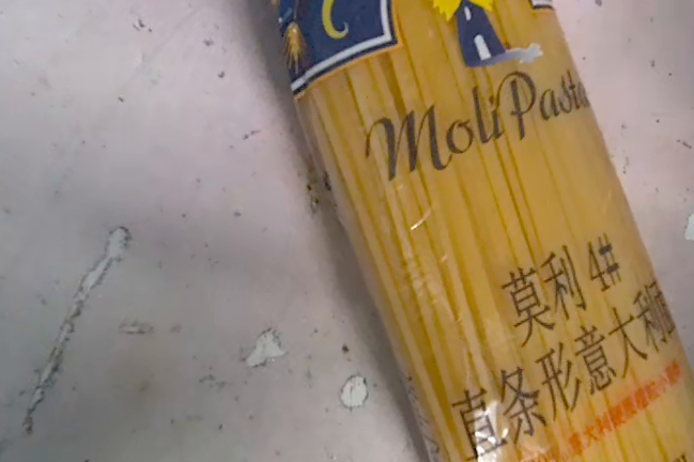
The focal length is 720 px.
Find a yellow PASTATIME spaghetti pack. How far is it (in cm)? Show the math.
Pixel: (446, 108)
Edges: (383, 319), (635, 228)
Size in pixels = √((635 - 383)² + (319 - 228)²) = 268 px
Real size ≈ 5.9 cm
Distance from the camera = focal length · real size / size in pixels = 720 · 5.9 / 268 = 15.9 cm
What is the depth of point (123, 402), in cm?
14.6
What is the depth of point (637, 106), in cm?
22.7
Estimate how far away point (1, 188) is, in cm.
14.1
